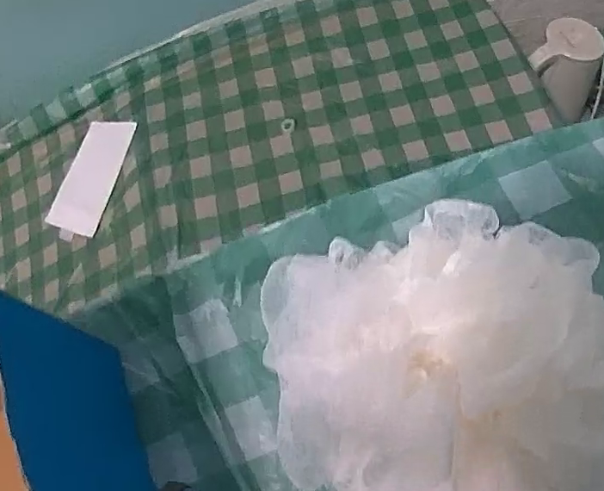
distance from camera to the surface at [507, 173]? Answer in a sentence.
Along the camera's viewing axis, the surface at [507, 173] is 297 mm out.

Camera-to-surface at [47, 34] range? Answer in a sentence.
The camera's distance to the surface at [47, 34] comes out to 723 mm.

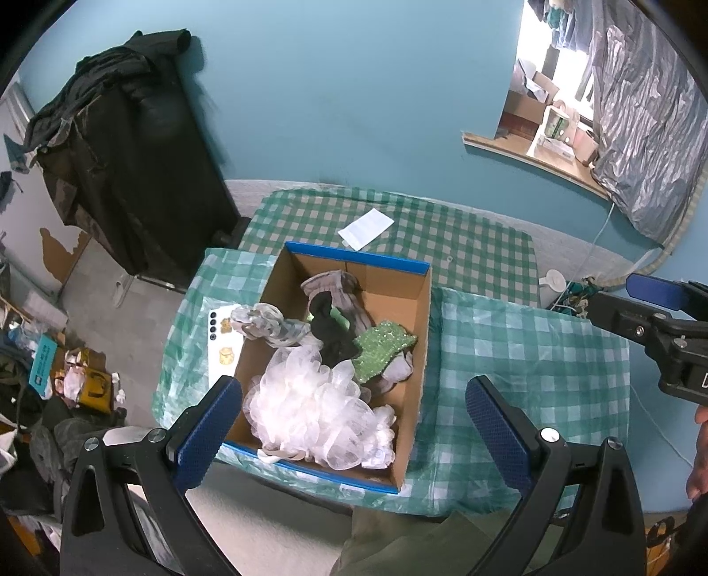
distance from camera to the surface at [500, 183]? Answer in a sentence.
Along the camera's viewing axis, the surface at [500, 183] is 816 mm out.

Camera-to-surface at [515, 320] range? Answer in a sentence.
The camera's distance to the surface at [515, 320] comes out to 448 mm.

